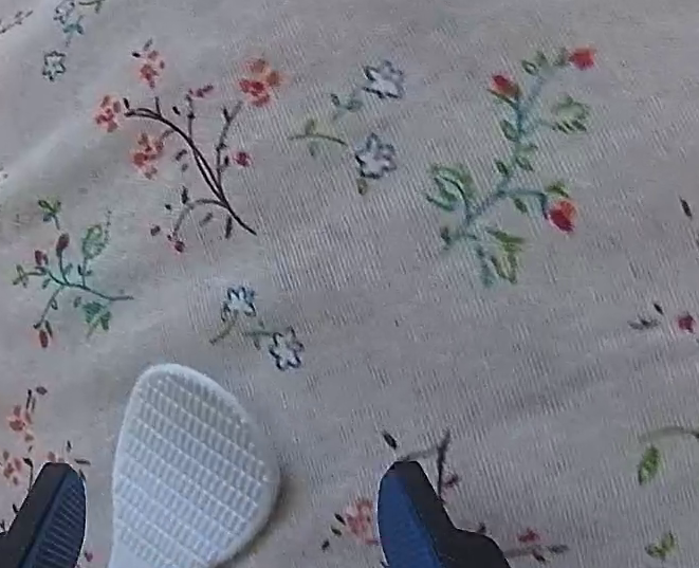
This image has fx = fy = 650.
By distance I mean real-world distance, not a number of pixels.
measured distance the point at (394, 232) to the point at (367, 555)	0.071 m
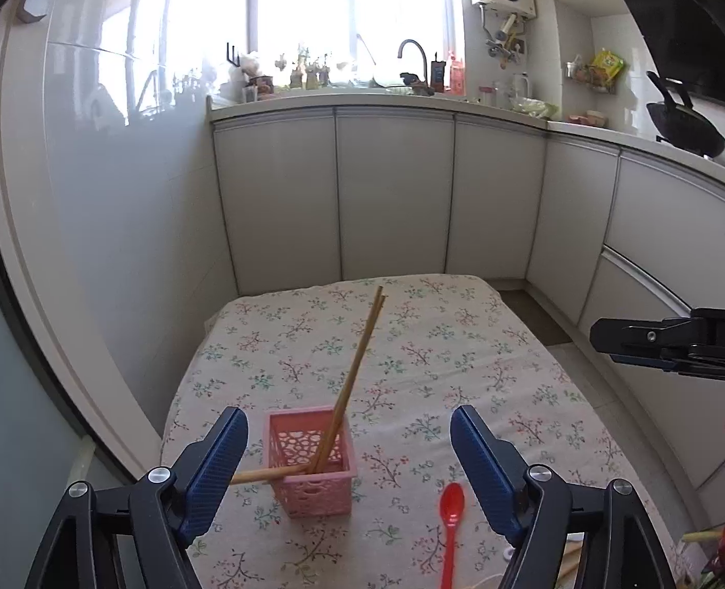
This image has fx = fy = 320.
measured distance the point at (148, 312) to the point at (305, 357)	0.333 m
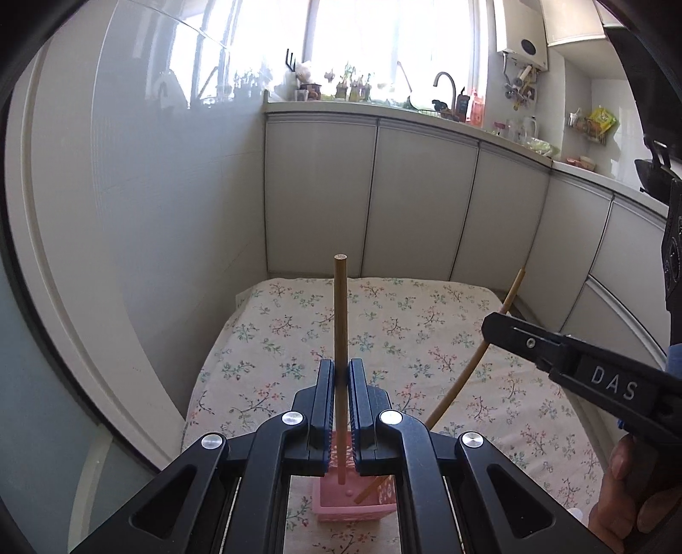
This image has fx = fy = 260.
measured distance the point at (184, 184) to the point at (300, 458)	0.515 m
